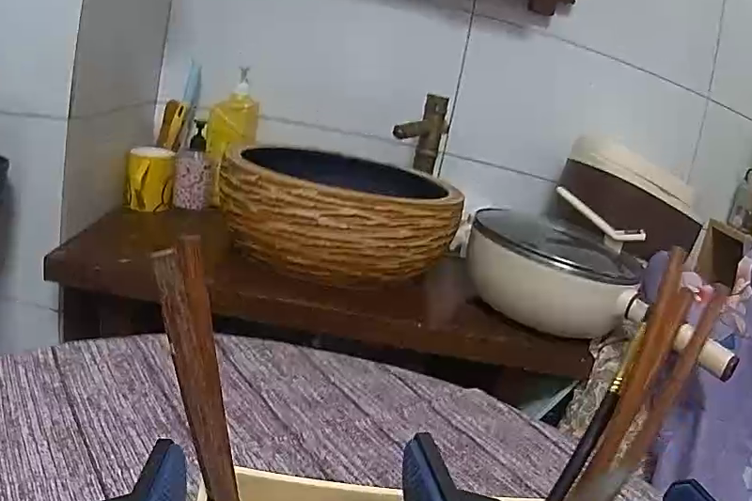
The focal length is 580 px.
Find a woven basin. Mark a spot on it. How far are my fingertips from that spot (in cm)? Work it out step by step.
Where the fingertips would meet: pixel (292, 451), depth ≈ 13.1 cm
Woven basin: pixel (336, 219), depth ≈ 72.6 cm
Ahead = object depth - fingertip depth = 72.6 - 13.1 = 59.5 cm
Right of the fingertips ≈ 5.4 cm
Down from the fingertips ≈ -13.8 cm
Straight-line distance = √(ahead² + right² + down²) = √(59.5² + 5.4² + (-13.8)²) = 61.3 cm
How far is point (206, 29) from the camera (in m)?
1.034
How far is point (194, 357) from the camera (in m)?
0.160
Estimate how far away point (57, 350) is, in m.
0.512
